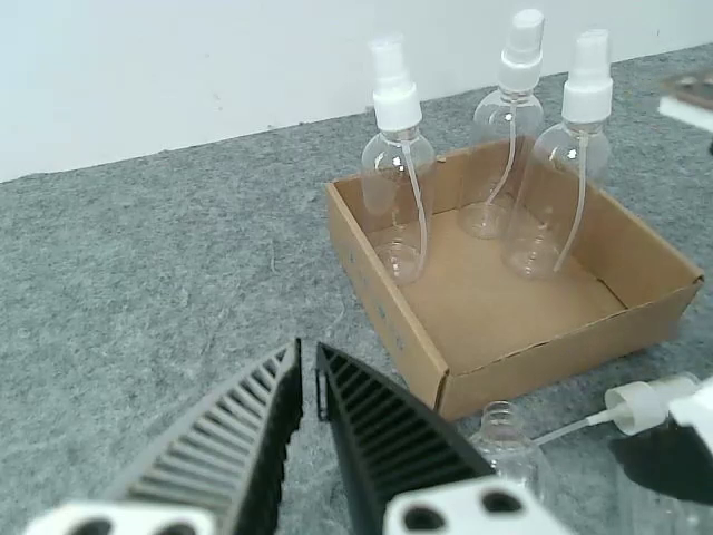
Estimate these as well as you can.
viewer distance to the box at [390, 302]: 315 mm
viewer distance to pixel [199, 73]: 536 mm
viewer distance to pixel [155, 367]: 356 mm
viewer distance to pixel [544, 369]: 301 mm
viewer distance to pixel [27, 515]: 290 mm
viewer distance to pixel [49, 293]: 407 mm
